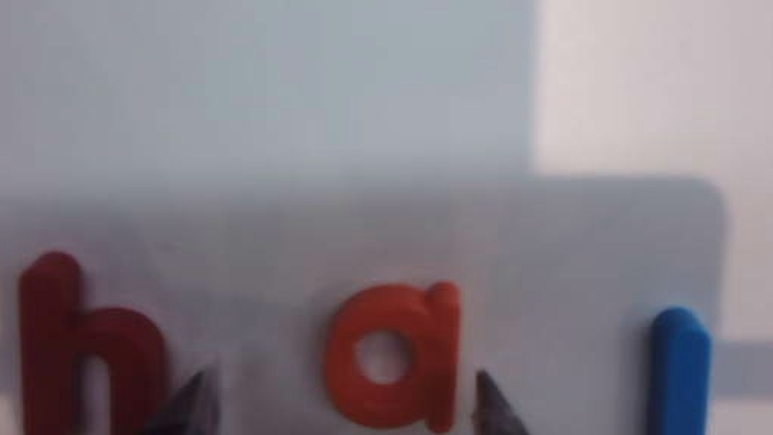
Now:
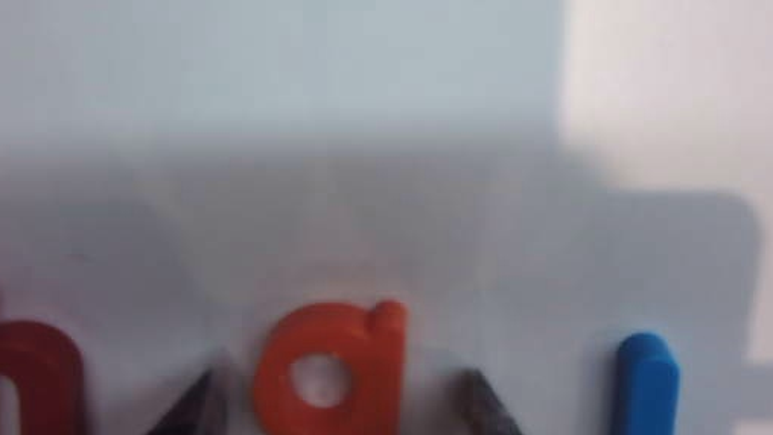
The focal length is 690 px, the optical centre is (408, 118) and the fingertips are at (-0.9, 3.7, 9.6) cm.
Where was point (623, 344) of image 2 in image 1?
[656, 320]
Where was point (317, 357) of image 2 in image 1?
[379, 334]
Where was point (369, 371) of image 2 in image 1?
[426, 347]
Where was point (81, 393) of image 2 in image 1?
[164, 371]
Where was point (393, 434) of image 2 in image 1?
[451, 405]
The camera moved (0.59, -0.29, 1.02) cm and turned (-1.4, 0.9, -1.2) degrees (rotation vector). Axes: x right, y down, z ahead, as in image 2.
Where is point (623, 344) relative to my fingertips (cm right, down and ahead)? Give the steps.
Match in image 1: (656, 320)
Lens distortion: small
Corrected for the turn = (656, 320) rotated by (1.4, -0.9, 1.2) degrees = (638, 306)
Disparity in y = 306 - 344 = -38 px
Pixels from centre = 306 - 118 = 188 px
Depth = (focal length * move down - pixels from centre * move ahead) / disparity = (690 * (-0.29) - 188 * 1.02) / (-38) = (-200.1 - 191.76) / (-38) = -391.86 / (-38) = 10.3 cm
Right of the camera = (x - centre x) * depth / focal length = (623 - 408) * 10.3 / 690 = 3.2 cm
Down from the camera = (y - centre y) * depth / focal length = (344 - 118) * 10.3 / 690 = 3.4 cm
Offset = (right, down, depth) - fingertips = (3.2, 3.4, 10.3) - (-0.9, 3.7, 9.6) = (4.1, -0.3, 0.7) cm
Between the fingers? maybe
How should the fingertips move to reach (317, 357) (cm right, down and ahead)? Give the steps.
Match in image 1: (379, 334)
Lens distortion: small
Corrected for the turn = (379, 334) rotated by (1.4, -0.9, 1.2) degrees = (364, 315)
Disparity in x = 364 - 317 = 47 px
Pixels from centre = 364 - 408 = -44 px
Depth = (focal length * move right - pixels from centre * move ahead) / disparity = (690 * 0.59 - (-44) * 1.02) / 47 = (407.1 - (-44.88)) / 47 = 451.98 / 47 = 9.6 cm
Right of the camera = (x - centre x) * depth / focal length = (317 - 408) * 9.6 / 690 = -1.3 cm
Down from the camera = (y - centre y) * depth / focal length = (357 - 118) * 9.6 / 690 = 3.3 cm
Offset = (right, down, depth) - fingertips = (-1.3, 3.3, 9.6) - (-0.9, 3.7, 9.6) = (-0.4, -0.4, 0.0) cm
Between the fingers? yes
